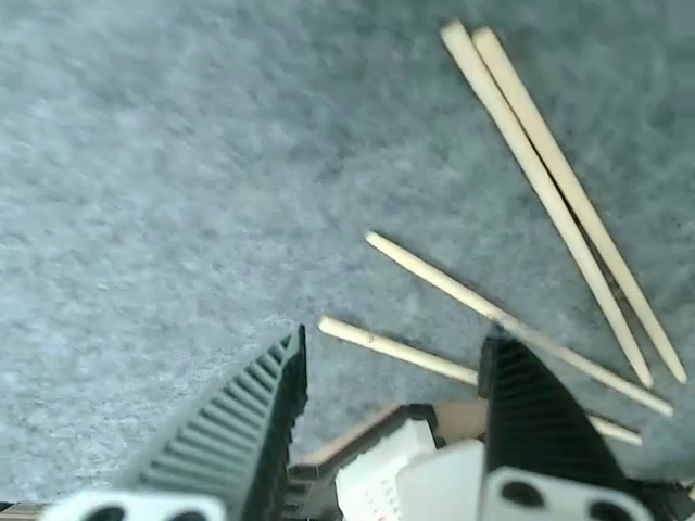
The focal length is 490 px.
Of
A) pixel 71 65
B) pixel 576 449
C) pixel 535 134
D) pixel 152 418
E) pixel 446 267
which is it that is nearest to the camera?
pixel 576 449

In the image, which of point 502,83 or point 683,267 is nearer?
point 502,83

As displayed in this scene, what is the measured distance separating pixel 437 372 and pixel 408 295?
44 millimetres

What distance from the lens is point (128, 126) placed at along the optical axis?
0.138 metres

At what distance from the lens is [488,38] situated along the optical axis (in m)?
0.133

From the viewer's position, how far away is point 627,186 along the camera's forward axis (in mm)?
164

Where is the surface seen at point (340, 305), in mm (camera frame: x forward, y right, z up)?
(181, -2, -16)

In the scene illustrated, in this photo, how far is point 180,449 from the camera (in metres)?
0.087

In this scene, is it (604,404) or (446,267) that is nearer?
(446,267)

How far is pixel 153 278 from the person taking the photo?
0.545 feet

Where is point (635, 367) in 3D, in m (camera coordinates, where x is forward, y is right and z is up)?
(0.213, 0.126, -0.046)

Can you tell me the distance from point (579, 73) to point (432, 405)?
142mm

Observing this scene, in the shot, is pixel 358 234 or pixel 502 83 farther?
pixel 358 234

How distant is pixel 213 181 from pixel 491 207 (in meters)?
0.090

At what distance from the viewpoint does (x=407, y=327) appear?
0.190m

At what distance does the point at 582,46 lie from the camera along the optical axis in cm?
13.8

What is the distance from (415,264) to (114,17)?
114mm

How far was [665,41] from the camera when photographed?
0.139 metres

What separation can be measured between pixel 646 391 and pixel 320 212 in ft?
0.597

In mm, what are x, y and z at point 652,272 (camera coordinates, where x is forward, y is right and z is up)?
(187, 117, -4)

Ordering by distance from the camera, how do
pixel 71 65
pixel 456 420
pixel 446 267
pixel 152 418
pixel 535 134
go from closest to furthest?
pixel 71 65 → pixel 535 134 → pixel 446 267 → pixel 152 418 → pixel 456 420

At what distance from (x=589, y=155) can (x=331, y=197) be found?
0.083 metres

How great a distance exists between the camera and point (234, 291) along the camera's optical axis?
0.173 metres
